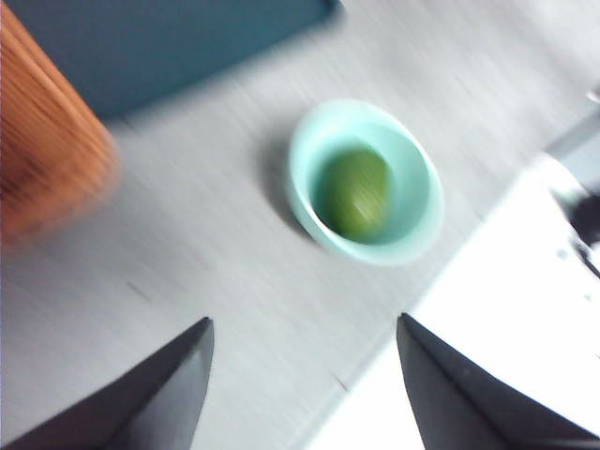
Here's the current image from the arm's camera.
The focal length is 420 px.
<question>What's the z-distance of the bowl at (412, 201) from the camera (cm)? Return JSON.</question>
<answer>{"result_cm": 34.4}</answer>
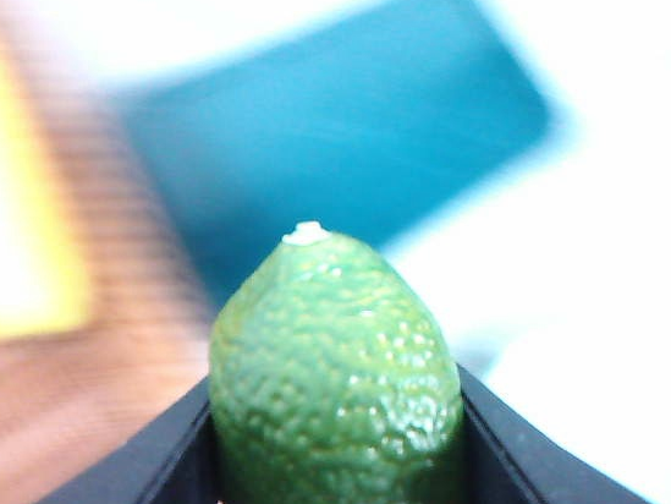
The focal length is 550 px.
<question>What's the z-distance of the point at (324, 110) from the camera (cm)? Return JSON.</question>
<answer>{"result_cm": 34.0}</answer>
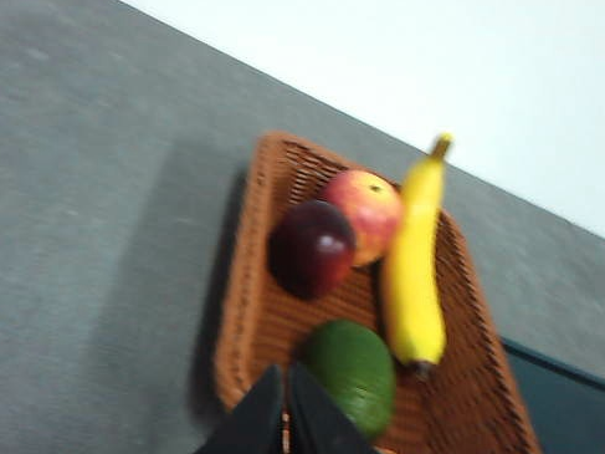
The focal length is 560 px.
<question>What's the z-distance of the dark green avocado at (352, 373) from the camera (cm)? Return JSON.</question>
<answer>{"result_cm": 29.7}</answer>
